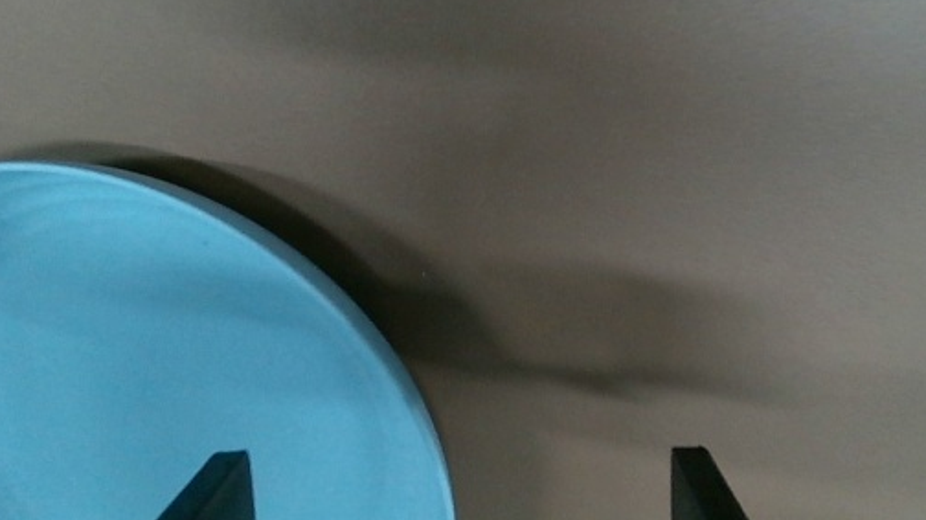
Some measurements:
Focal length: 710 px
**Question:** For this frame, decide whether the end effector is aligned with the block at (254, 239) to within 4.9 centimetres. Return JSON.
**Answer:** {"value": null}

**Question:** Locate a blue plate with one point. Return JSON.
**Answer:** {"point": [140, 362]}

